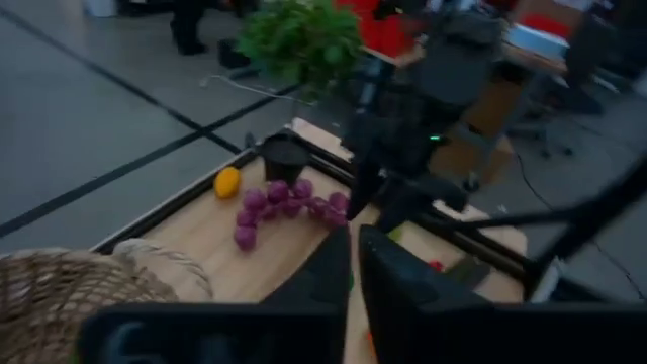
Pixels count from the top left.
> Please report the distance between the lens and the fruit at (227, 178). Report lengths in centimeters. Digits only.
73.8
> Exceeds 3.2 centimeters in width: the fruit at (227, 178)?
Yes
